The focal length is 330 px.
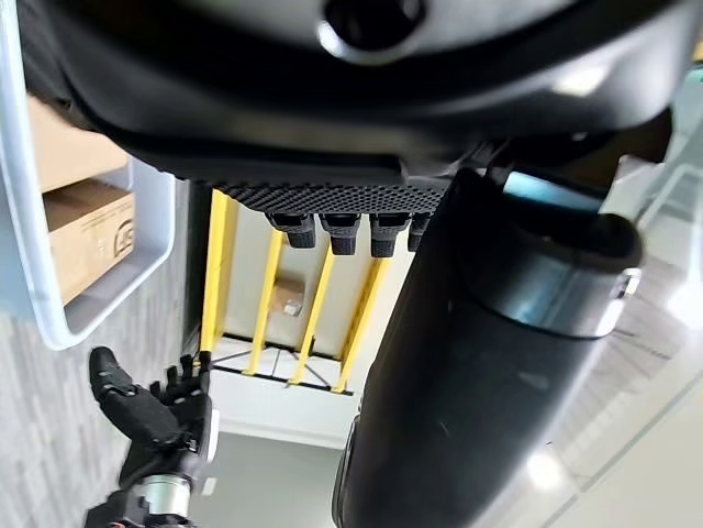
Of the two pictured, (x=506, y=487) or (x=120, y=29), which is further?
(x=506, y=487)

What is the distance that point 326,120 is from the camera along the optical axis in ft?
0.151

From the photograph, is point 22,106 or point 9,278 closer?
point 22,106

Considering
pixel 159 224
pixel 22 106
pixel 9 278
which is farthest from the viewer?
pixel 159 224

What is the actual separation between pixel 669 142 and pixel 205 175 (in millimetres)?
74

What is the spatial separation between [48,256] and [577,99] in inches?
25.39

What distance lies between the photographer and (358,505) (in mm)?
86

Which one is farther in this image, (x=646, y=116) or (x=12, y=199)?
(x=12, y=199)

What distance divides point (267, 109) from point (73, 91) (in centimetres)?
3.1

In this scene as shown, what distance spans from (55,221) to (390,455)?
2.327 ft

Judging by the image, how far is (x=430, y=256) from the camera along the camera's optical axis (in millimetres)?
60

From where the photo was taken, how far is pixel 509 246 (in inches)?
1.95

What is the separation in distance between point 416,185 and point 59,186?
0.762 metres

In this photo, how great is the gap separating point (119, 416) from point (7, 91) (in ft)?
1.239

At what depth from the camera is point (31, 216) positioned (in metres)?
0.429

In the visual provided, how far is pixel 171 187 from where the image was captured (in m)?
0.811

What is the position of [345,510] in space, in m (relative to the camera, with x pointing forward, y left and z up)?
(0.096, 0.006, -0.067)

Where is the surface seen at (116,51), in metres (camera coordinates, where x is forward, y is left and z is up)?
(0.041, 0.031, 0.028)

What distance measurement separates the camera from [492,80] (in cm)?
4.0

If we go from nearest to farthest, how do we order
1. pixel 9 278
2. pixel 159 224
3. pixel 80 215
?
pixel 9 278 < pixel 80 215 < pixel 159 224

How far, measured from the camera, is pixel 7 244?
0.449 m

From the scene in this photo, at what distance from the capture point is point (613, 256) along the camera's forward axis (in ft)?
0.158

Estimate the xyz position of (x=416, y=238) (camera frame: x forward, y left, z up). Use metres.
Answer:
(0.166, -0.025, 0.020)
